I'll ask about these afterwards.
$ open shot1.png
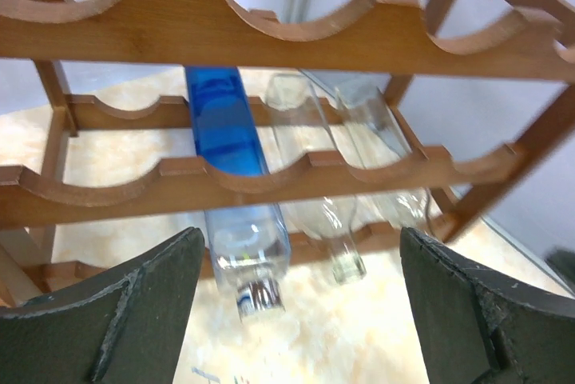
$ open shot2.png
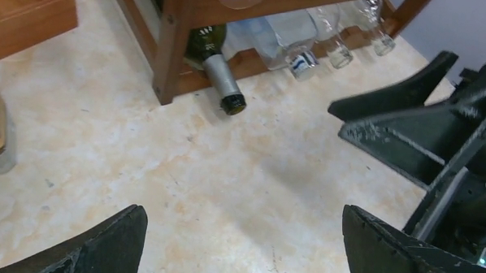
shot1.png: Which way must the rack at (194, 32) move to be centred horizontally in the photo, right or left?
Right
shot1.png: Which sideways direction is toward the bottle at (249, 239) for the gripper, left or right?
Left
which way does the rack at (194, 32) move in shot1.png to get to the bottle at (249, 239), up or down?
Down
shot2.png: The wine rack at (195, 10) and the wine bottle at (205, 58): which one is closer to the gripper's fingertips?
The wine rack
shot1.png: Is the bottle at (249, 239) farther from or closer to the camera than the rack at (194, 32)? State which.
Farther
